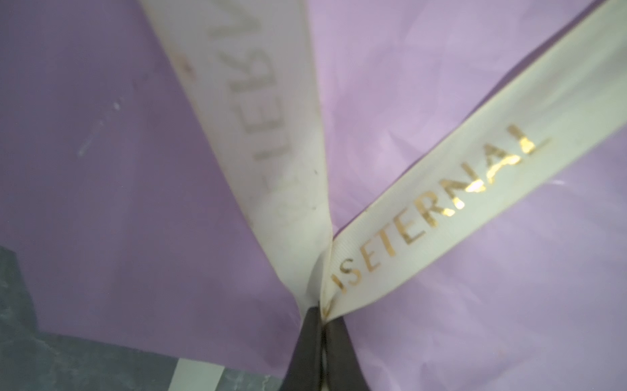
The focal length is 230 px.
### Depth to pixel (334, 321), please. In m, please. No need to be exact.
around 0.08 m

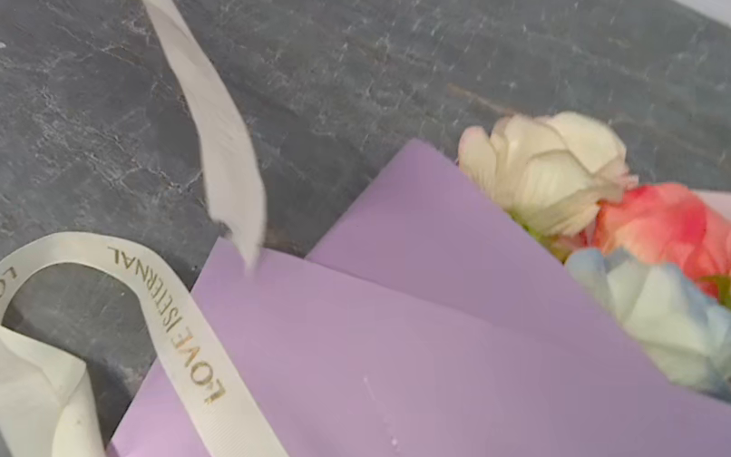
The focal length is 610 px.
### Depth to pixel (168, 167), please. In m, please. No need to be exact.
around 0.36 m

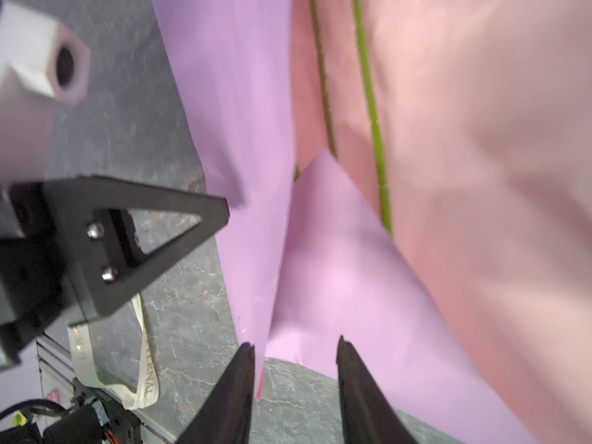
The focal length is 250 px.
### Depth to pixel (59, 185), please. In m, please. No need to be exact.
around 0.11 m

